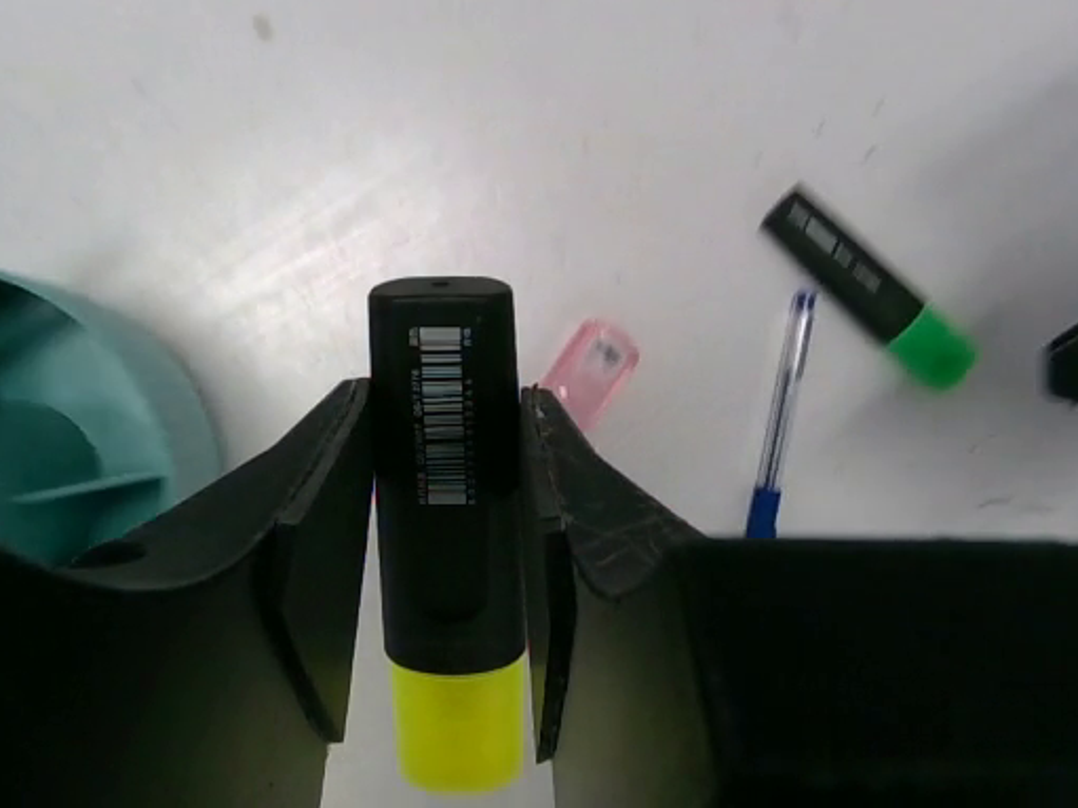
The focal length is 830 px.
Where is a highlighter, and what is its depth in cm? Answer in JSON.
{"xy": [444, 349], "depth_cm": 13.2}
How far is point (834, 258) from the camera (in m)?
0.346
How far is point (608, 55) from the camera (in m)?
0.356
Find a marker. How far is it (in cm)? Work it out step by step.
Location: (857, 279)
Edges: (777, 206), (963, 378)
Size in the image = sqrt((963 - 777)^2 + (378 - 206)^2) = 253 px
Real size ≈ 10.7 cm
Distance = focal length * real size / size in the image = 830 * 10.7 / 253 = 35.1 cm
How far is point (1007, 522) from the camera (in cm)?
35.8
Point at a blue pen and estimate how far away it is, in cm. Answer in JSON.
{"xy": [762, 513], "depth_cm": 34.1}
